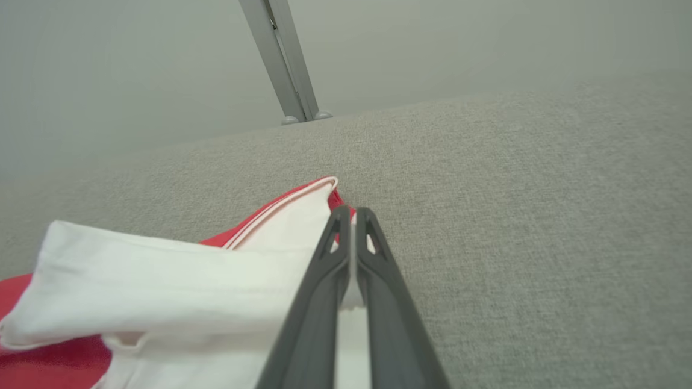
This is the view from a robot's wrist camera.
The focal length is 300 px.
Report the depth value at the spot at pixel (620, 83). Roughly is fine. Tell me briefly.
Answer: Roughly 252 millimeters.
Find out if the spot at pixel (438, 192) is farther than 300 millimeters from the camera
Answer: nope
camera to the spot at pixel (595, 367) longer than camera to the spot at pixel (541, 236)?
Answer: nope
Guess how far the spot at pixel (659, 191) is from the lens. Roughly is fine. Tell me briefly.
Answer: Close to 160 millimeters.
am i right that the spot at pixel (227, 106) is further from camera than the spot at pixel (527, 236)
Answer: yep
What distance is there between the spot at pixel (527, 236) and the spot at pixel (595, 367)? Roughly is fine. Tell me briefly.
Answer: I'd say 63 millimeters.
